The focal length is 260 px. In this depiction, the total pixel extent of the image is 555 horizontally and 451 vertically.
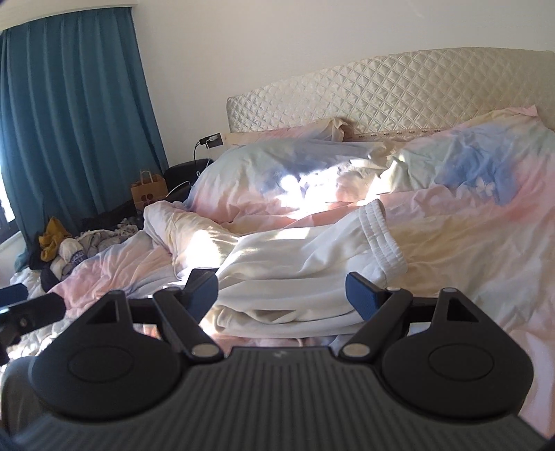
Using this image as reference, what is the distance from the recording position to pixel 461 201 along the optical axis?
1.840 ft

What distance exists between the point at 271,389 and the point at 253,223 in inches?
29.38

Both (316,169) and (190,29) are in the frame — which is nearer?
(316,169)

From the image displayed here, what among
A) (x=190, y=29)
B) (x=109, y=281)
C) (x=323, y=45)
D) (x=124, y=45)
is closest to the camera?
(x=109, y=281)

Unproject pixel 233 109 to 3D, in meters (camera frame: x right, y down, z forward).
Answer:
(-0.288, -0.623, 1.405)

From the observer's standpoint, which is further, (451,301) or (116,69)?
(116,69)

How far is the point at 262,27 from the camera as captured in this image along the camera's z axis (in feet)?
3.814

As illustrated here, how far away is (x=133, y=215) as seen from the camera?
5.787 feet

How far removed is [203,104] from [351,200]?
4.409ft

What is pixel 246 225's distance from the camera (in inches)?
31.30

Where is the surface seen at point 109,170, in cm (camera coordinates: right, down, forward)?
(-134.7, -35.1, 166.1)

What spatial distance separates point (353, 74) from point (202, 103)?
1.067 metres

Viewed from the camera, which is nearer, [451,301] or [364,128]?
[451,301]

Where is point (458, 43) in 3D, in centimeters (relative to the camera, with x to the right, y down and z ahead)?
(76.5, -75.2, 73.8)

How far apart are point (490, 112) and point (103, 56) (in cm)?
260.8

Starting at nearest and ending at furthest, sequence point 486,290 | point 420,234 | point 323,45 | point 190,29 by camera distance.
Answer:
point 486,290 < point 420,234 < point 323,45 < point 190,29

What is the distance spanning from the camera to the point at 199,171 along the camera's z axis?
1.765 meters

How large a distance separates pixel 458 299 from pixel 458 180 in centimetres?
76.1

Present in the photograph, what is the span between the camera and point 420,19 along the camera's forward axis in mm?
779

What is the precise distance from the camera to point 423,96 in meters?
0.912

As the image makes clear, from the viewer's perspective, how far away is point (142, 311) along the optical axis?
0.254ft

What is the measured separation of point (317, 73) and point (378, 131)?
406 millimetres

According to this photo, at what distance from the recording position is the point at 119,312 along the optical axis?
0.216 ft
